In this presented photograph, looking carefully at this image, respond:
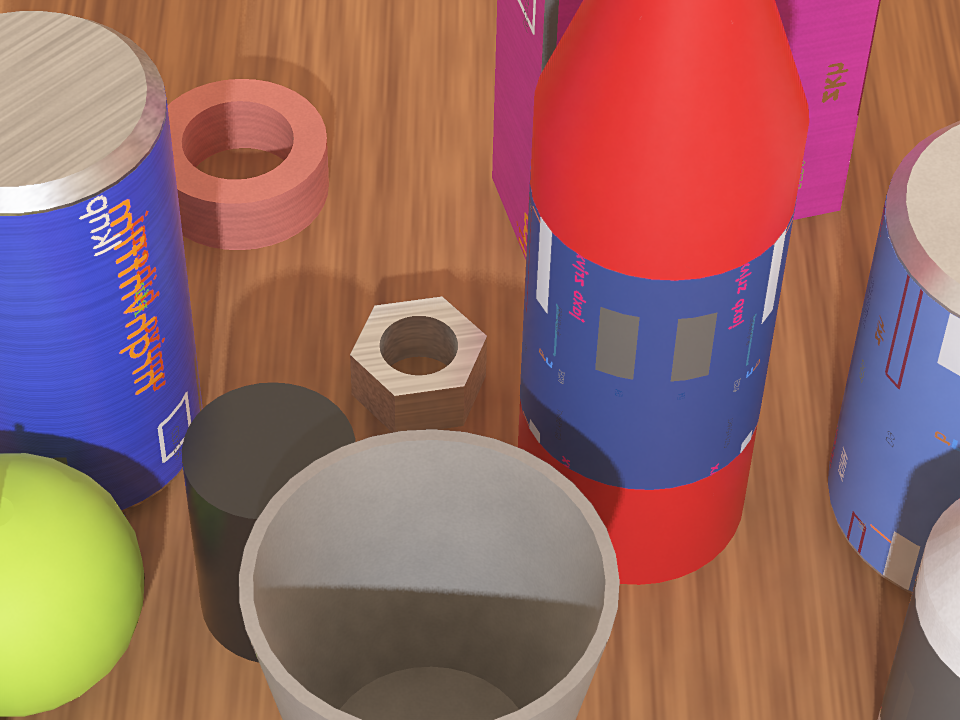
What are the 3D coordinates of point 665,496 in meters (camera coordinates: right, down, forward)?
(0.045, 0.033, 0.568)

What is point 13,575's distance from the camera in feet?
1.733

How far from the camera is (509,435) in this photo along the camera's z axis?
0.626m

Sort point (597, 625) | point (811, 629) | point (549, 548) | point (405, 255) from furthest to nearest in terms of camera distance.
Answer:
point (405, 255) → point (811, 629) → point (549, 548) → point (597, 625)

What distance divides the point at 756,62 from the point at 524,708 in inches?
5.54

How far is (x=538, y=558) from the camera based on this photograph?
53.4 centimetres

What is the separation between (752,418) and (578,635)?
0.258 feet

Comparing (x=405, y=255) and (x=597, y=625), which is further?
(x=405, y=255)

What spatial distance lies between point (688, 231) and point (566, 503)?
0.067 metres

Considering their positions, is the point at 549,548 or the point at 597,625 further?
the point at 549,548

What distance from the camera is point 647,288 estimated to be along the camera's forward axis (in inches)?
20.08

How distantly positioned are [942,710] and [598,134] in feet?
0.483

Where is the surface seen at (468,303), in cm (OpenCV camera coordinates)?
(-0.3, -1.6, 65.6)

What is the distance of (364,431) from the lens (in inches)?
24.65

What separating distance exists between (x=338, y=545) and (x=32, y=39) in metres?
0.137

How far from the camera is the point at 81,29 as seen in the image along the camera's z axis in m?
0.546

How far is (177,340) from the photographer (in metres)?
0.579

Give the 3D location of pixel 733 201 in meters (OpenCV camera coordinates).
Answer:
(0.053, -0.033, 0.492)

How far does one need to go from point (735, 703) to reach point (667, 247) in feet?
0.435

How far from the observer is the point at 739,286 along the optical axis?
1.692 ft

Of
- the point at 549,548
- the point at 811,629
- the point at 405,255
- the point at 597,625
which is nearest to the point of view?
the point at 597,625

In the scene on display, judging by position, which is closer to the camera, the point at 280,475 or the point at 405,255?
the point at 280,475

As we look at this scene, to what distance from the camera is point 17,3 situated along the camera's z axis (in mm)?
734
